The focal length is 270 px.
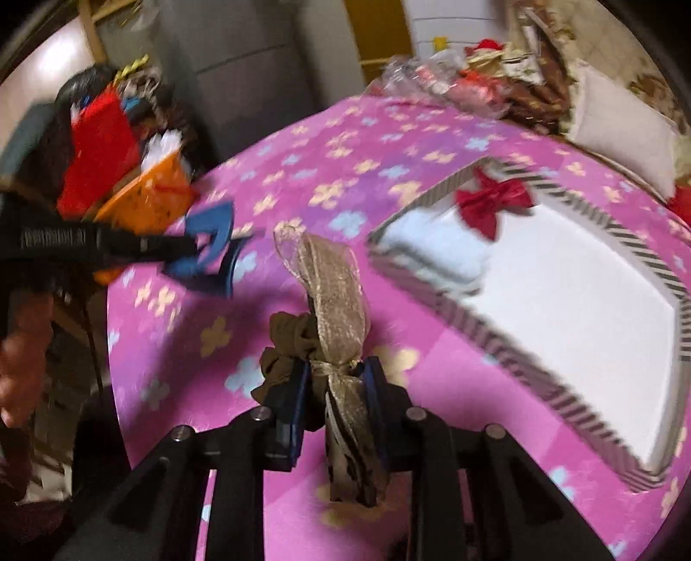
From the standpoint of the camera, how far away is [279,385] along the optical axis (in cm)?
9.6

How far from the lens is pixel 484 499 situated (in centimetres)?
4.6

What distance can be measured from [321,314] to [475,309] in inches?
4.00

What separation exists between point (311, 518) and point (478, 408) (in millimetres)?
128

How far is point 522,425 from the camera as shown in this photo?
0.407 ft

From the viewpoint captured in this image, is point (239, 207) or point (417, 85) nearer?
point (239, 207)

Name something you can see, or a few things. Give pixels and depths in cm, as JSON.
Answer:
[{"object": "gold ribbon bow", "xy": [333, 294], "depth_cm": 10.3}, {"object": "red bow", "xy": [491, 200], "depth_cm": 22.9}]

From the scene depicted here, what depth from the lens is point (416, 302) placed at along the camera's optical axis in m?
0.203

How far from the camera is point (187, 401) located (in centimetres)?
19.2

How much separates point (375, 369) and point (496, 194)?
25.0 centimetres

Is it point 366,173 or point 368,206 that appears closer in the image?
point 368,206

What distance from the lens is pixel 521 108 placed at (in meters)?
0.463

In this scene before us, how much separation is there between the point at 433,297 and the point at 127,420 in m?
0.313

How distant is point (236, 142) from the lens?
1.023m

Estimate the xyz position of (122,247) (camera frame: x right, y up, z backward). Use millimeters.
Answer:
(-106, 24, -100)

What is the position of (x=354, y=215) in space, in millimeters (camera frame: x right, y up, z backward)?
(24, 92, -292)

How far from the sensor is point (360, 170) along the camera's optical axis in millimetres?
362
